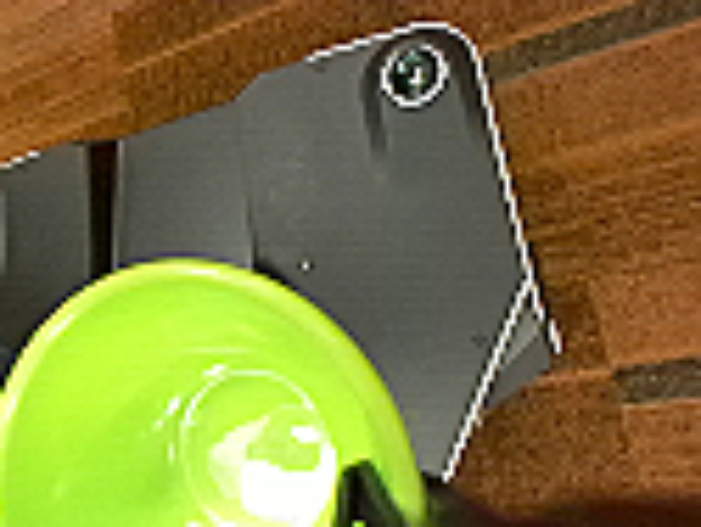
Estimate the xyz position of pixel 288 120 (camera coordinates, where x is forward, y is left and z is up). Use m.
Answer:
(0.477, 0.059, 0.136)

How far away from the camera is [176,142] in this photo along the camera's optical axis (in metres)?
0.545

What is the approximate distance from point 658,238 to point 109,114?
0.847m

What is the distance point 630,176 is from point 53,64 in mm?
957

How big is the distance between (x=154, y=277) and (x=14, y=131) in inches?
39.44

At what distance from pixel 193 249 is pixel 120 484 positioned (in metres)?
0.394

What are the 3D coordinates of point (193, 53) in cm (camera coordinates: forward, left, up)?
(81.2, 25.7, 34.5)

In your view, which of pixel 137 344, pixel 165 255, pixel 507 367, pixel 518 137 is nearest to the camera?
pixel 137 344

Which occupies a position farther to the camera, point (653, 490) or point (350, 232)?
point (653, 490)

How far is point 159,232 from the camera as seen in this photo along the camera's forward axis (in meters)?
0.543

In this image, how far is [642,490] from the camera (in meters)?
0.633

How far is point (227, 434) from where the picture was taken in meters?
0.165

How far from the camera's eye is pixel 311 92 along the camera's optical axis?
0.469 meters

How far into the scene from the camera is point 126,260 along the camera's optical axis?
55.2 cm

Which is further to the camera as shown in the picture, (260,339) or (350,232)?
(350,232)

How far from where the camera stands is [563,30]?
0.668 m

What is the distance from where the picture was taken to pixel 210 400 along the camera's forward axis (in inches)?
6.62

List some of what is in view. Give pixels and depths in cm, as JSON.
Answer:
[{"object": "green bowl", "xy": [193, 406], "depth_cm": 16.9}]
